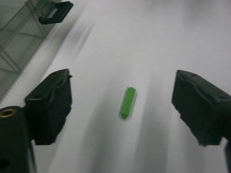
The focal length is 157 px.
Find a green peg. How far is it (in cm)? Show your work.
Location: (127, 103)
Edge pixels: (123, 119), (132, 87)
Span in the image = sqrt((132 - 123)**2 + (119 - 87)**2) = 33 px
Physical span ~ 2.7 cm
Distance = focal length * physical span / span in the image = 157 * 2.7 / 33 = 12.8 cm
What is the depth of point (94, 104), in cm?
12.7
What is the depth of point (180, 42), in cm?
15.6
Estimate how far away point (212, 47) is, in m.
0.151
